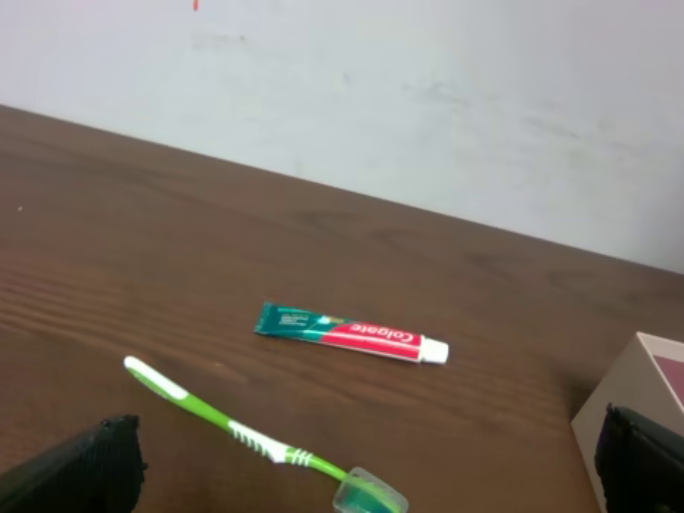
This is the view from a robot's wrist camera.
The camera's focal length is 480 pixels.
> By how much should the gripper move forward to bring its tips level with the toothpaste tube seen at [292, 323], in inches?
9.2 in
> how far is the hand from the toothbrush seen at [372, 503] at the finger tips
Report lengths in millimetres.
181 mm
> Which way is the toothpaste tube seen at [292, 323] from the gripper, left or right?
left
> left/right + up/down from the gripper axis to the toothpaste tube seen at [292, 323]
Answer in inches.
left 2.0 in, then down 4.9 in
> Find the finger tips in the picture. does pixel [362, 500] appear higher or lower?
lower
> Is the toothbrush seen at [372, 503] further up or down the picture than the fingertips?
down
